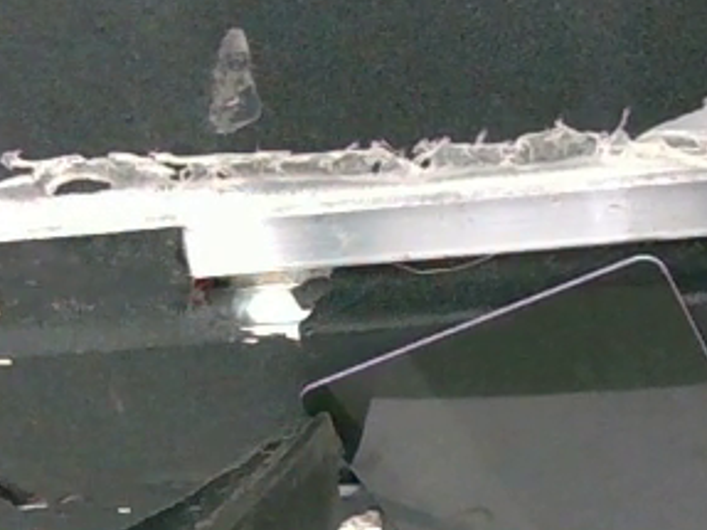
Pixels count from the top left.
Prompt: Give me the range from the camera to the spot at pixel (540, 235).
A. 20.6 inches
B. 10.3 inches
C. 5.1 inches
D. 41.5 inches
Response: C.

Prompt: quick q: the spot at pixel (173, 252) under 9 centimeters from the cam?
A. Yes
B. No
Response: B.

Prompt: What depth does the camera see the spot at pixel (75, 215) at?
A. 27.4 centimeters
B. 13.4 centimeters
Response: B.

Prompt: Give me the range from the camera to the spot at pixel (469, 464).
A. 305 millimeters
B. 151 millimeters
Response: B.

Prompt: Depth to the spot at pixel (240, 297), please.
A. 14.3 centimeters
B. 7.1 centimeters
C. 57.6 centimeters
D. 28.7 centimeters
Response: A.

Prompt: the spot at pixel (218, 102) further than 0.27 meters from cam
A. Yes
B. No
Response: B.

